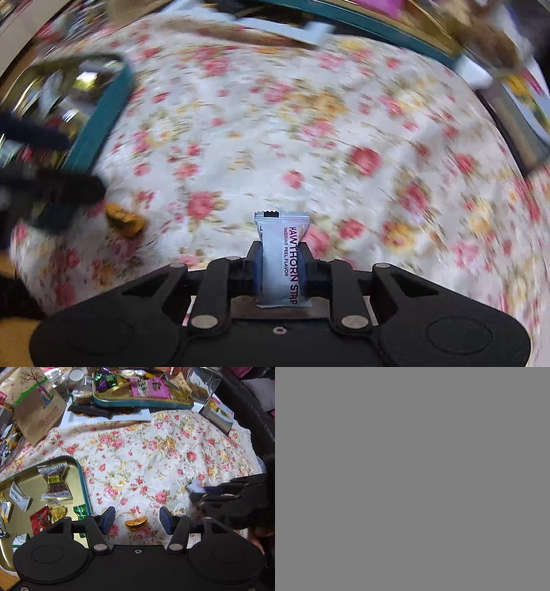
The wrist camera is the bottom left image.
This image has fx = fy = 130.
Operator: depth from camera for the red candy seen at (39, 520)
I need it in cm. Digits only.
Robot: 16.3
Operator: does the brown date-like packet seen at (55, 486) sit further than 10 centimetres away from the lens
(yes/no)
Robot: Yes.
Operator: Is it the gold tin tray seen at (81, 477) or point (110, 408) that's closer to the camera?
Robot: gold tin tray seen at (81, 477)
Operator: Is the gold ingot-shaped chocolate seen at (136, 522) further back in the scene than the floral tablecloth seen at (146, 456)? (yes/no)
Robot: No.
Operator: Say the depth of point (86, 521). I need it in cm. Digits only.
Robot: 8.7
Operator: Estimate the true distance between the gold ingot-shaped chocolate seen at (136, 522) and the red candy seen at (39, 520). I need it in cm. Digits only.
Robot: 17.1
